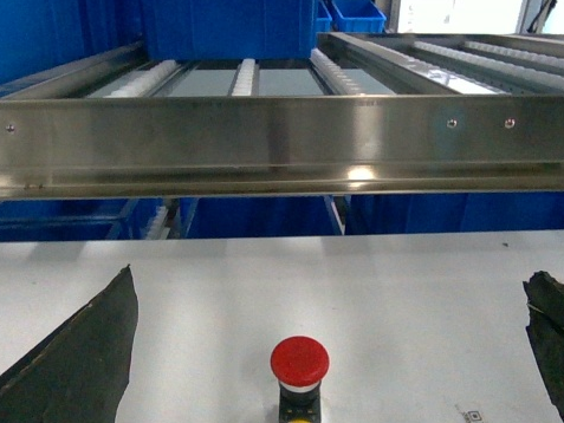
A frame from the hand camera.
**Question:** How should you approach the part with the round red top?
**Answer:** Come at it slowly and touch its top gently, since it may be a control that triggers something when pressed.

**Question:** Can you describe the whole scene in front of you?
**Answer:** A white surface fills the lower part of the view, with a round red-topped piece standing on it and dark gripper fingers at the left and right edges. Behind it, a shiny metal frame with long rails runs across the view. Blue surfaces can be seen below and behind the metal.

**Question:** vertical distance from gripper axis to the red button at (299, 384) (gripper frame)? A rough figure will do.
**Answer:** Down: 18 cm

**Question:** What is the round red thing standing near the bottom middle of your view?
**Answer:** A red-topped button or knob

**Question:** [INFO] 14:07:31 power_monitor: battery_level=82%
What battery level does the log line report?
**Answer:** The log line reports a battery level of 82%.

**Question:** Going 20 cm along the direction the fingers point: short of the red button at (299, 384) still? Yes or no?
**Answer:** No

